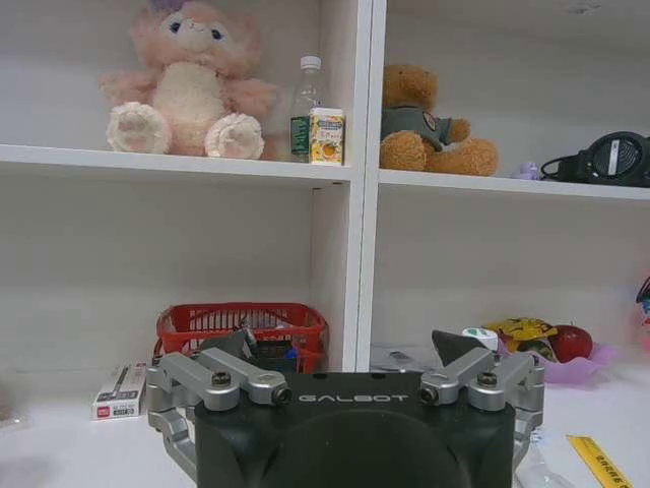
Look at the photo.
Need to know the nearer one: the spot at pixel (331, 157) or the spot at pixel (67, 358).
Answer: The spot at pixel (331, 157).
Need to know the nearer one: the spot at pixel (168, 194) or the spot at pixel (595, 76).
Answer: The spot at pixel (168, 194).
How far is the spot at pixel (222, 74) from me, looking through this camera? Answer in millimetres.
Answer: Approx. 597 mm.
Distance between the spot at pixel (82, 209) and the spot at pixel (595, 76) please
Answer in millimetres.
Answer: Approx. 1068 mm.
distance camera the spot at pixel (277, 184)
Answer in millimetres.
Answer: Approx. 626 mm.
